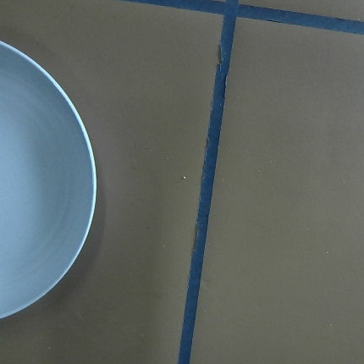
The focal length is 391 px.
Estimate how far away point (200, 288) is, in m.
0.34
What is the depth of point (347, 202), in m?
0.33
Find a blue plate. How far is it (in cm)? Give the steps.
Location: (17, 179)
Edges: (31, 59), (31, 304)
Size in the image = 304 - 59 = 245 px
Real size ≈ 18.9 cm
Distance = focal length × real size / size in the image = 391 × 18.9 / 245 = 30.2 cm
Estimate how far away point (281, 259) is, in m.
0.34
